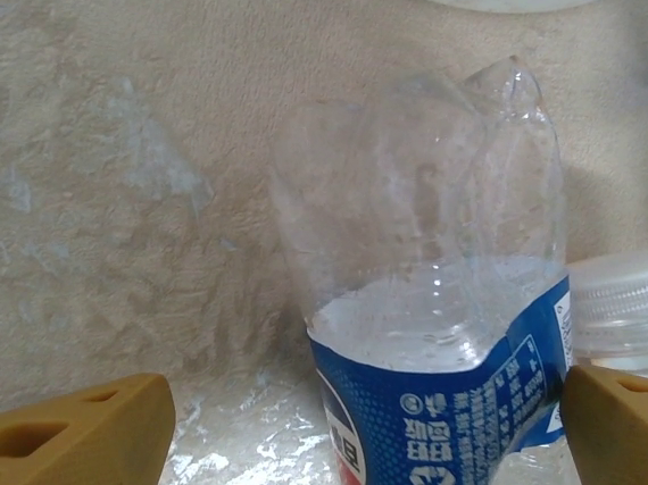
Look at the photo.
1. To nest the blue label at column 438, row 424 onto the white cap at column 644, row 304, which horizontal direction must the blue label at column 438, row 424 move as the camera sees it: left or right?
right
2. If I poke the blue label at column 438, row 424 on its left side, will it slide toward the centre of the photo?
no
3. After a horizontal flip (left swapped with right), which half of the image would the white cap at column 644, row 304 be in, right or left?
left
4. Turn the image a quarter turn counterclockwise. Which of the blue label at column 438, row 424 or the white cap at column 644, row 304 would then be further right?
the blue label
5. If rows were numbered upward starting from the bottom edge, which of the blue label at column 438, row 424 or the white cap at column 644, row 304 would be in a higher-numbered row?
the white cap
